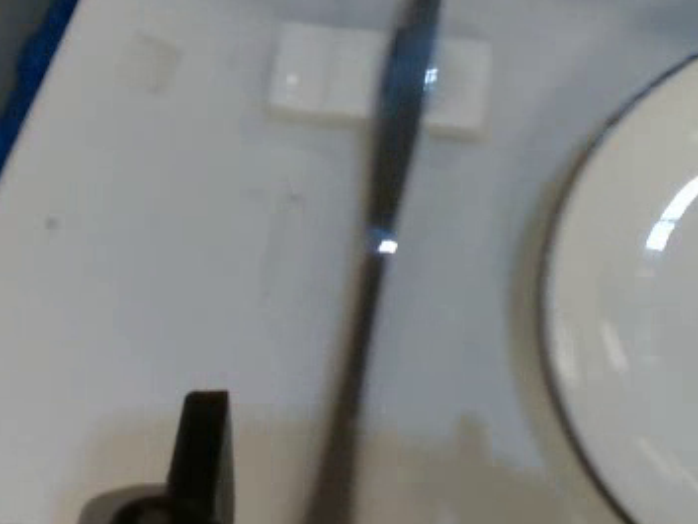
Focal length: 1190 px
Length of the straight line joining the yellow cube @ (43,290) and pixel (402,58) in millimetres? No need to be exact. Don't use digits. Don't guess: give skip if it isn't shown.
skip

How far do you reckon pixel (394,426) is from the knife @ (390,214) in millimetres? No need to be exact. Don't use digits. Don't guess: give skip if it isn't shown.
Seventy-one millimetres.

